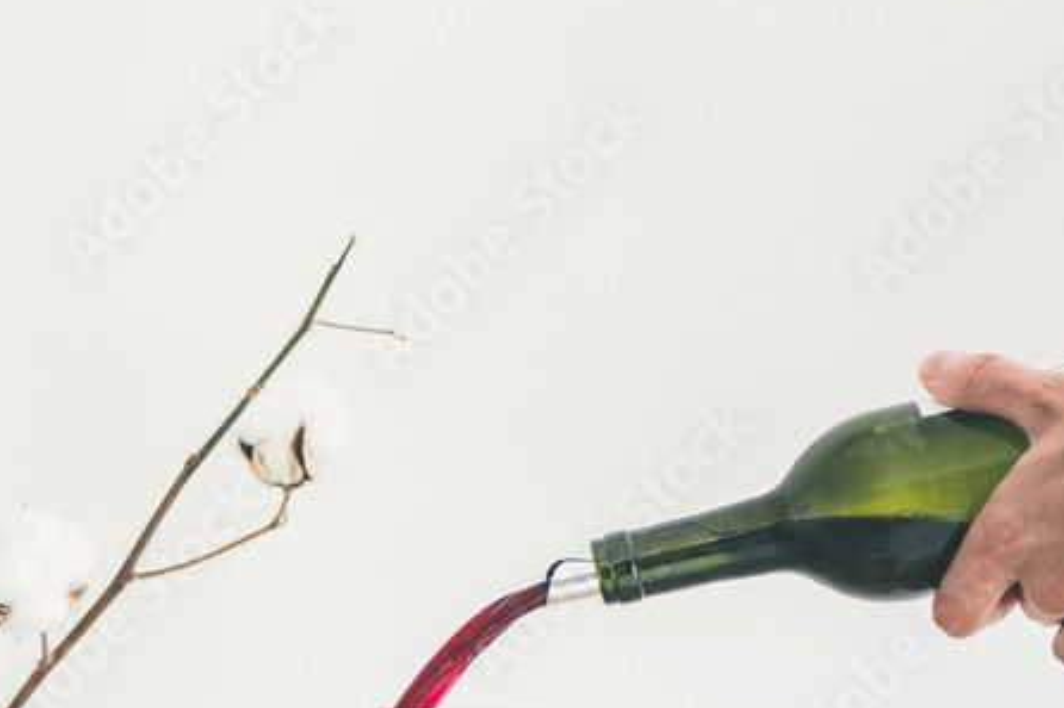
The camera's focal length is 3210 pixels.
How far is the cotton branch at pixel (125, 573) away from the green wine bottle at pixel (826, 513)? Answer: 0.28 m
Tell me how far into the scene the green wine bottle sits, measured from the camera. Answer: 1.20 m
